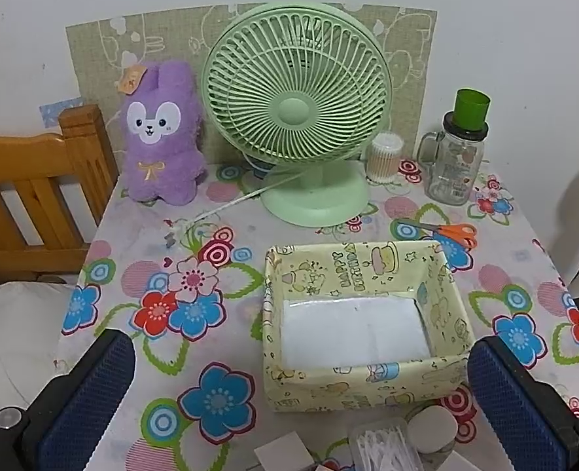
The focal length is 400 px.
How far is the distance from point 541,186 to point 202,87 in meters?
0.799

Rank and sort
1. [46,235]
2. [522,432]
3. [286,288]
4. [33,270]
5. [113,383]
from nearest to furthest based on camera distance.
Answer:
1. [522,432]
2. [113,383]
3. [286,288]
4. [46,235]
5. [33,270]

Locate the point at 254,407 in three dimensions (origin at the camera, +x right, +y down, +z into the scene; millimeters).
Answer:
(-38, 187, 408)

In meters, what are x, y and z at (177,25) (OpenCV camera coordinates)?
(-0.176, -0.324, 0.547)

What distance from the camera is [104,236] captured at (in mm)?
597

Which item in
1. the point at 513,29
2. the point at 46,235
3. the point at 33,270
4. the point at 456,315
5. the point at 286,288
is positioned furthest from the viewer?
the point at 33,270

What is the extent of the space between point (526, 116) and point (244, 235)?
1.992 ft

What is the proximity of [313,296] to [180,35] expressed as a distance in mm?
442

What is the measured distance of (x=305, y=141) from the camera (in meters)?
0.465

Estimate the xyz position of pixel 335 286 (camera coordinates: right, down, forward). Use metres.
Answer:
(0.055, 0.061, 0.477)

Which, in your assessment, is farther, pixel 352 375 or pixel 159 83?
pixel 159 83

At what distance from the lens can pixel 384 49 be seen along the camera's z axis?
597 millimetres

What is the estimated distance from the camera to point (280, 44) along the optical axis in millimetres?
381

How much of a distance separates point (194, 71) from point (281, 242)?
1.019 ft

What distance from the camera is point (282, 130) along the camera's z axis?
1.482 feet

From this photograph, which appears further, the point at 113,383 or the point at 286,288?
the point at 286,288

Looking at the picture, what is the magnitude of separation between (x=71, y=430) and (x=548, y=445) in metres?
0.102

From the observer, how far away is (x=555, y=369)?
41.3cm

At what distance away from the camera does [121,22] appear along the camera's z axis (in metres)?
0.531

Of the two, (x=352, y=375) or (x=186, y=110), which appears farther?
(x=186, y=110)

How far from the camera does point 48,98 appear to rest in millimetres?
603

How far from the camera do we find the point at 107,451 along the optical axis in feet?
1.183
